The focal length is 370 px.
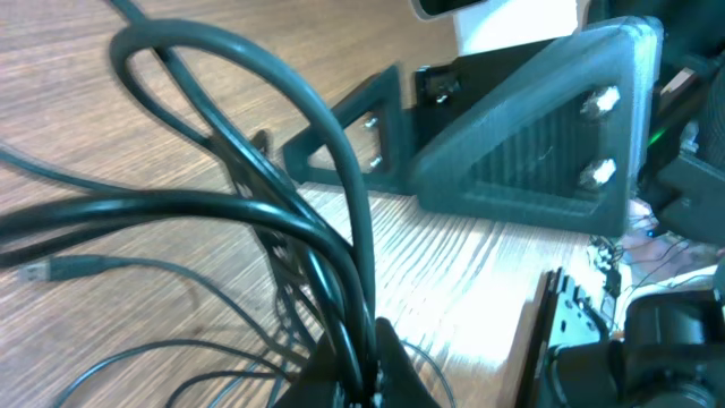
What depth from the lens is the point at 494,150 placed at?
0.10 metres

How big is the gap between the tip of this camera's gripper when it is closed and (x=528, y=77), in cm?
8.2

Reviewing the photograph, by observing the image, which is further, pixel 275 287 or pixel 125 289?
pixel 275 287

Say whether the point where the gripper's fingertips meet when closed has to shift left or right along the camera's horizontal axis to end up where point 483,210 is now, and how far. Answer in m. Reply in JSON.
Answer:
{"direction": "right", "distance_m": 0.033}

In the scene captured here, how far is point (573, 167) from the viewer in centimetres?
11.1

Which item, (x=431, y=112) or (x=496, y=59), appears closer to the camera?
(x=496, y=59)

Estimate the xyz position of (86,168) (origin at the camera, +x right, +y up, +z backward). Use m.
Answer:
(-0.194, 0.026, -0.255)

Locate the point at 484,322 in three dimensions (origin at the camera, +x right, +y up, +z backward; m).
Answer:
(0.124, -0.121, -0.376)

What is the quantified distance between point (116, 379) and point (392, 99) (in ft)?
0.73

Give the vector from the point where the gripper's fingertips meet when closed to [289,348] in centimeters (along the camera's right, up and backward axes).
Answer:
(-5.3, -7.1, -17.2)

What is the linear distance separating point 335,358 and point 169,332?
210 millimetres

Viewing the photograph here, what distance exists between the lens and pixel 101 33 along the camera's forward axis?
1.018 ft

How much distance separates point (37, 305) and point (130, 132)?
0.450 feet

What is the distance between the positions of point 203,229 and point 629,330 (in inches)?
13.51

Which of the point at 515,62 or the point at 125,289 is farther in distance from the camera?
the point at 125,289

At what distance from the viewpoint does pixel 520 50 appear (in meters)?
0.14

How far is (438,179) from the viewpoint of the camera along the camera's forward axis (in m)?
0.09

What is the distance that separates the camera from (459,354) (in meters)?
0.34

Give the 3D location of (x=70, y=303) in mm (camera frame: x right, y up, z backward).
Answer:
(-174, -59, -217)

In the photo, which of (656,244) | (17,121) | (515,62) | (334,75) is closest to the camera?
(515,62)

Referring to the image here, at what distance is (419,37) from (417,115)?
0.47 meters

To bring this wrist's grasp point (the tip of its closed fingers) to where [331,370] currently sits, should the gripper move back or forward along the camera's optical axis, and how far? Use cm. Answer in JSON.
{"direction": "back", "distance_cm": 3.0}

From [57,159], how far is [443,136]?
277 mm

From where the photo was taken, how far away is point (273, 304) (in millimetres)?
277

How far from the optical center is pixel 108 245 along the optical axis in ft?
0.79

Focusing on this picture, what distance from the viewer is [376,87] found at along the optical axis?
0.17 meters

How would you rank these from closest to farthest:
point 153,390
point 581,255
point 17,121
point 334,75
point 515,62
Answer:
point 515,62, point 153,390, point 17,121, point 334,75, point 581,255
